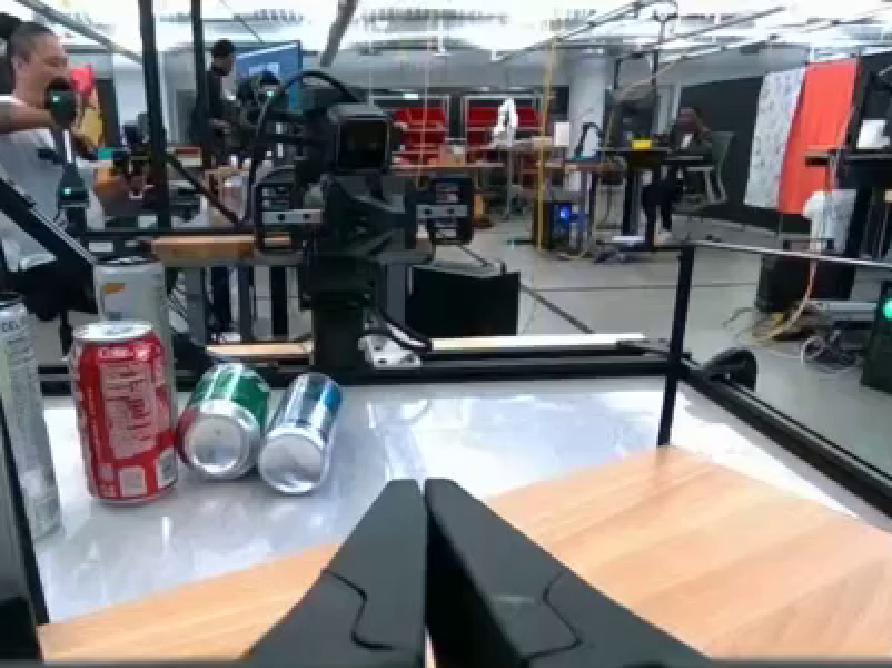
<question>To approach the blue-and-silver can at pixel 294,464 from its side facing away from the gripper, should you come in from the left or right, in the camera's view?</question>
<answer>left</answer>
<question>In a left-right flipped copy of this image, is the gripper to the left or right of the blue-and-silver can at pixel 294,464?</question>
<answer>left</answer>
